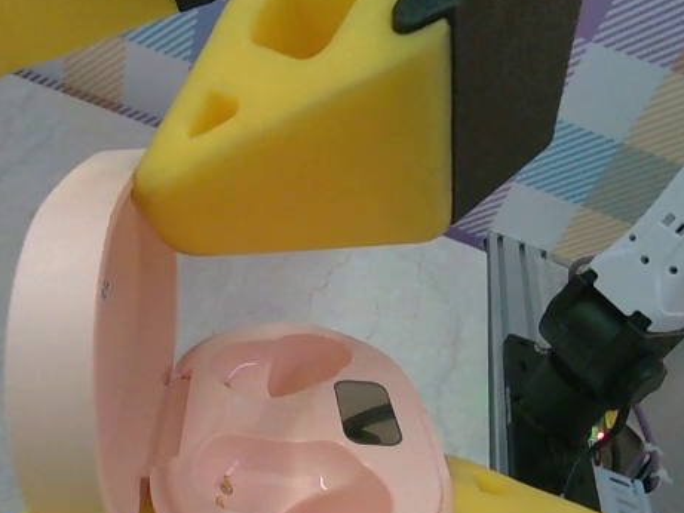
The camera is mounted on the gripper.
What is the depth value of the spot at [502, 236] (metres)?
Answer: 0.780 m
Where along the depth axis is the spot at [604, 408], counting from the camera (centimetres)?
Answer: 46.7 cm
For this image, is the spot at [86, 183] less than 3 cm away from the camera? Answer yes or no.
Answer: no
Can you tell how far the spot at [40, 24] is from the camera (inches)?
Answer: 4.5 in
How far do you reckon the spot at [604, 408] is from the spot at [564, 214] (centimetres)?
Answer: 34.4 cm
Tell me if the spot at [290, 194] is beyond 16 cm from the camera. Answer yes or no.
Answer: no
